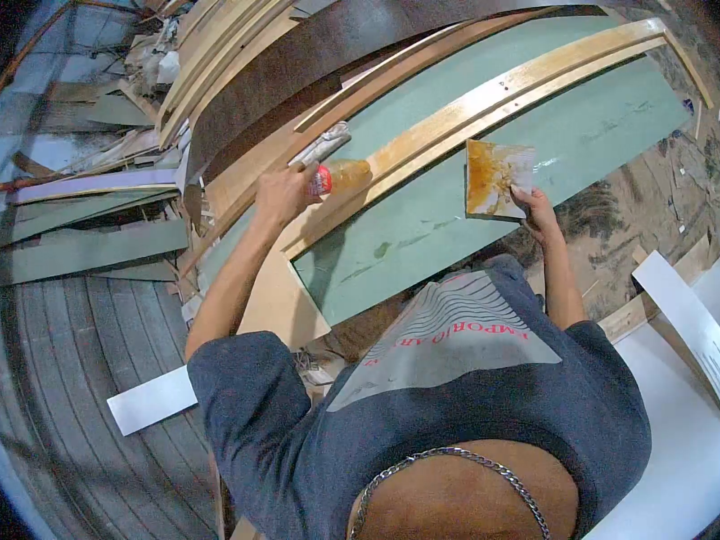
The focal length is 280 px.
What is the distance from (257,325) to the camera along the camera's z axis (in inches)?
32.83

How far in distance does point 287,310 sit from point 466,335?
0.562m

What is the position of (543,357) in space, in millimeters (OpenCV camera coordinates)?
(169, 81, 206)

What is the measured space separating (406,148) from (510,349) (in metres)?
0.442

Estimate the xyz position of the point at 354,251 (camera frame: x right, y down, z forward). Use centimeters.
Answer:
(-1.4, -4.5, 67.4)

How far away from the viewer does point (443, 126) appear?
1.595 ft

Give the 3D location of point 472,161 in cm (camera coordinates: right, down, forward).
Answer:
(20.8, -20.4, 45.9)

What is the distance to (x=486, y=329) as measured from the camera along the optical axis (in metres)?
0.275

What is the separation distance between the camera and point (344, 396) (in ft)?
0.861

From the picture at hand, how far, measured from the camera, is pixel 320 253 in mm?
719

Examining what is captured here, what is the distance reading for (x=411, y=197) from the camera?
23.26 inches

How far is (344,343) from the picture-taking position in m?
1.652

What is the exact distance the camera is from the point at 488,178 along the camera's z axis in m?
0.459

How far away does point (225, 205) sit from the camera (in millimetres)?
910

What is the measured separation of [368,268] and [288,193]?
308mm
